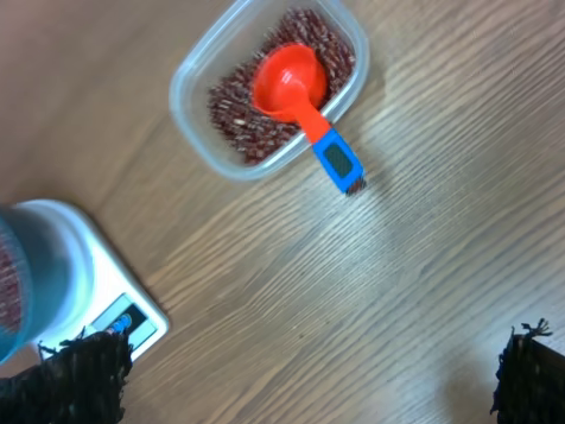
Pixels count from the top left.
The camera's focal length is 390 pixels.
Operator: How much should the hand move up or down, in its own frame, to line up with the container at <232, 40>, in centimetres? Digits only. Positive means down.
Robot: -6.8
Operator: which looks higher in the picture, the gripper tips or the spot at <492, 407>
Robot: the gripper tips
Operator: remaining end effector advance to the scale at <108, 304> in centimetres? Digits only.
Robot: 26.3
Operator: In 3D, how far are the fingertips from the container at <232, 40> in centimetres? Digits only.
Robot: 29.5
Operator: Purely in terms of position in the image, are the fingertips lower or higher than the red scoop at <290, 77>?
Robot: lower
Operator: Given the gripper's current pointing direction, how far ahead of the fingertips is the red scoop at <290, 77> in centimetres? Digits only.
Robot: 26.3
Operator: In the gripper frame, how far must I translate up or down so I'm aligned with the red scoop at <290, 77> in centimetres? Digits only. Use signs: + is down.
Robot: -4.0
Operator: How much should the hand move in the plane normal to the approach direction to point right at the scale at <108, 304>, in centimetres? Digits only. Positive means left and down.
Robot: (22.9, 19.3)
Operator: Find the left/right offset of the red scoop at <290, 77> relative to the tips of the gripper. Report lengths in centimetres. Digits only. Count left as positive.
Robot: 2.4
